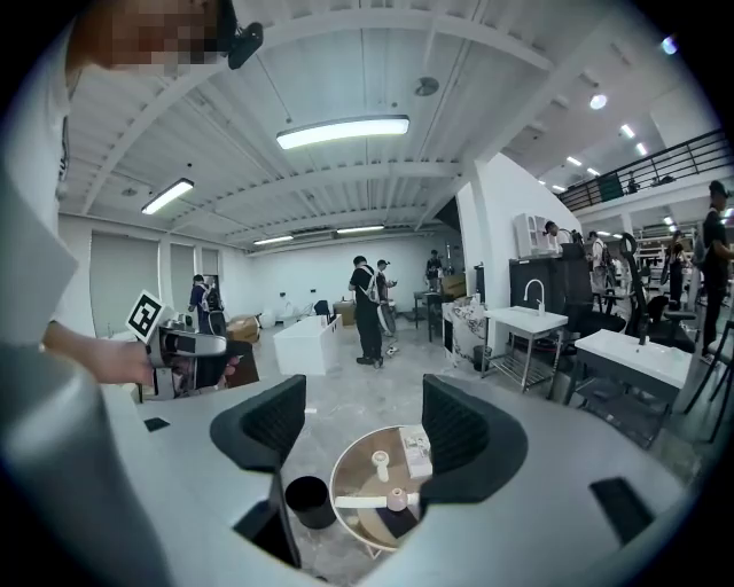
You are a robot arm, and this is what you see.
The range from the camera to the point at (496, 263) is 1.8 m.
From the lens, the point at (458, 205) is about 2.7 m away.
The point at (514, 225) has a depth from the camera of 2.5 m.
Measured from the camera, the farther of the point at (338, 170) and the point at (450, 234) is the point at (450, 234).
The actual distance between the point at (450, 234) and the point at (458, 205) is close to 2.7 m.
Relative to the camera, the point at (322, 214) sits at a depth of 4.0 m.
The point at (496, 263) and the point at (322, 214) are 3.8 m apart.
